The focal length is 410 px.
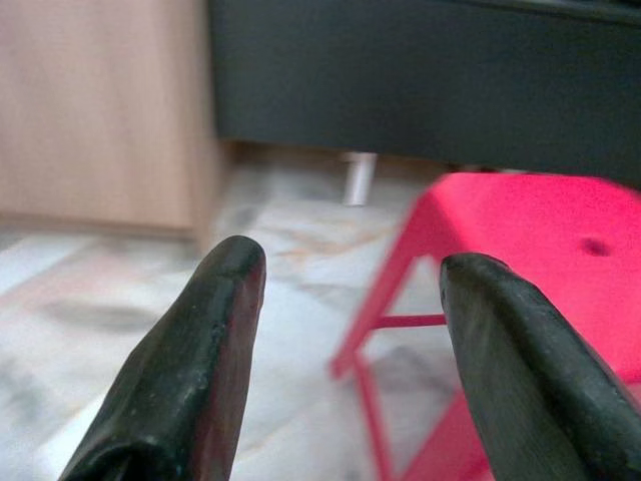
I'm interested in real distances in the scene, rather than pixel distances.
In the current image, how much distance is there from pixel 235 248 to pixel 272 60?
81.4 cm

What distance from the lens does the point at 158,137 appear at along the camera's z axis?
2.424 ft

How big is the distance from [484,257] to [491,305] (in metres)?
0.02

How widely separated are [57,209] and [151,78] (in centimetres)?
37.9

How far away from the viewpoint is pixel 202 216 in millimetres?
896

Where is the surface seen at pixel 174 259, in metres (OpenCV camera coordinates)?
(-0.335, 0.047, 0.922)

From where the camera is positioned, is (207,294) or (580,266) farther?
(580,266)

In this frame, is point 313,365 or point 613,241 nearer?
point 613,241

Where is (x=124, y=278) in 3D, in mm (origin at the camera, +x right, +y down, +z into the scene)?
(-420, 84, 864)

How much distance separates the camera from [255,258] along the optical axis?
0.09 metres

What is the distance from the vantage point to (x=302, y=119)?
0.89 metres

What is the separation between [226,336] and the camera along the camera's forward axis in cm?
6.5

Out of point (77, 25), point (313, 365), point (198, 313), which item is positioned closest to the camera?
point (198, 313)

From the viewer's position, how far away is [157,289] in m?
0.85

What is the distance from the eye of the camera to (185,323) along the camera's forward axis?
64 mm

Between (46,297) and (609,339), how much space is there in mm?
919

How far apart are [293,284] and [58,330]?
46.0 centimetres

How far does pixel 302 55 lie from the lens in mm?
814

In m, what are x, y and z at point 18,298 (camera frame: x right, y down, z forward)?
(-0.601, 0.118, 0.805)

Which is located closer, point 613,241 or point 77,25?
point 613,241

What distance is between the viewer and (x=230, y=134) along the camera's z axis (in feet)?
3.00

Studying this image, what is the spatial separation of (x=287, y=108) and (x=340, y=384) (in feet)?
1.87

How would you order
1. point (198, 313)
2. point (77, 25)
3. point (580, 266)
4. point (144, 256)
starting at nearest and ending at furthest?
point (198, 313)
point (580, 266)
point (77, 25)
point (144, 256)
